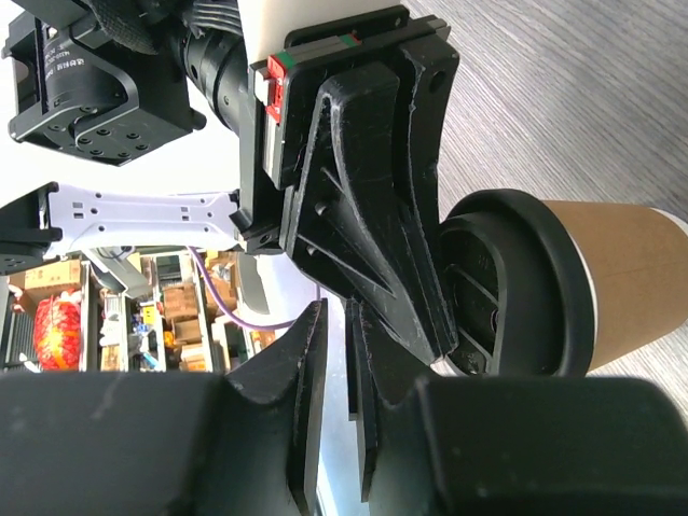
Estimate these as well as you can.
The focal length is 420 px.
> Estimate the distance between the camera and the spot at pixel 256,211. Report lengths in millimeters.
It's about 175 mm away.
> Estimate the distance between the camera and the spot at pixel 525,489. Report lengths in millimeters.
It's about 29 mm away.
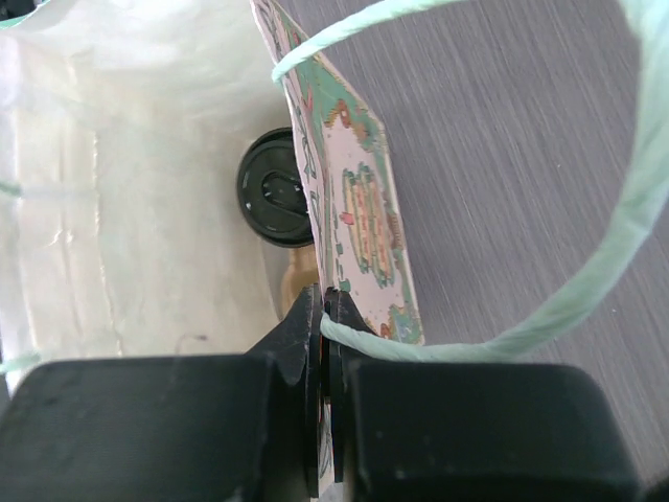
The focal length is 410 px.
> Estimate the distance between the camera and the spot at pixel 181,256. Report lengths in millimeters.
It's about 278 mm away.
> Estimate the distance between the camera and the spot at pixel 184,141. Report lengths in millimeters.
It's about 300 mm away.
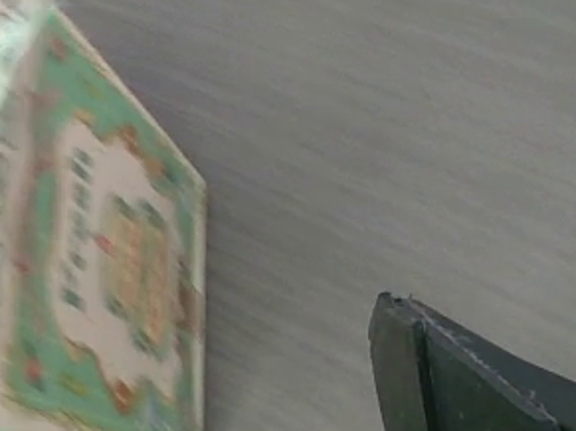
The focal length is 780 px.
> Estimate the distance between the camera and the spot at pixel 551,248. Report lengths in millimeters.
It's about 521 mm away.
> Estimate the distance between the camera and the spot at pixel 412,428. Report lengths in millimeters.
It's about 138 mm away.
